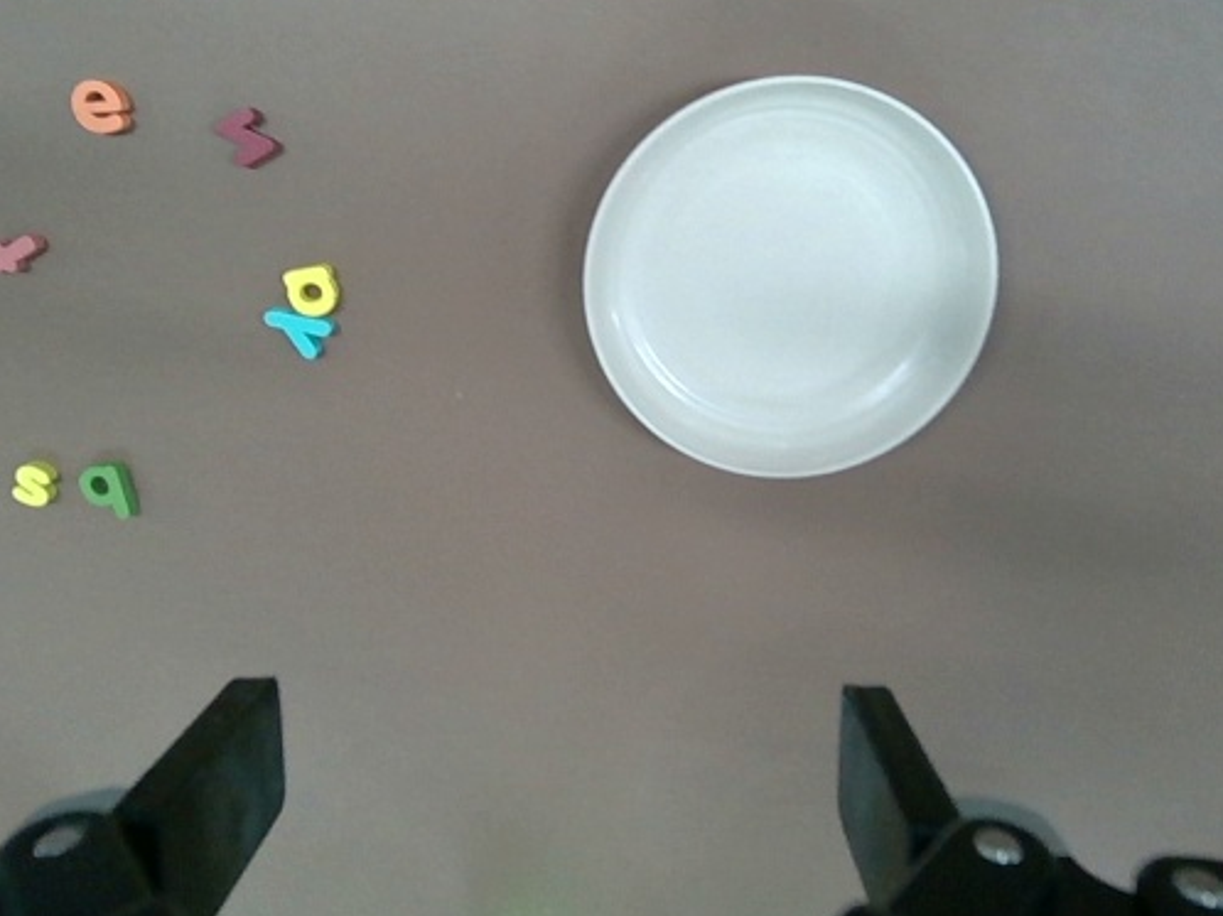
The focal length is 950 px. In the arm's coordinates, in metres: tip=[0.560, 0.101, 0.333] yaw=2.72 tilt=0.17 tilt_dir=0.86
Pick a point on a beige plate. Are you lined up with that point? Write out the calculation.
Beige plate: at (792, 276)
Going straight down, the gripper lands at: (634, 298)
Offset right in the image: about 0.079 m
Offset up in the image: about 0.010 m
Image right, in the arm's axes = (cos(yaw), sin(yaw)) = (cos(2.72), sin(2.72)) = (-0.912, 0.409)
Image up, in the arm's axes = (-sin(yaw), cos(yaw)) = (-0.409, -0.912)
Move = offset right * image right + offset up * image up = 0.079 * (-0.912, 0.409) + 0.010 * (-0.409, -0.912) = (-0.076, 0.023) m
New position = tip + move = (0.560, 0.101) + (-0.076, 0.023) = (0.484, 0.124) m
Length of the move = sqrt((-0.076)^2 + 0.023^2) = 0.079 m
Lined up (within 0.02 m)? 0.079 >= 0.02, so no
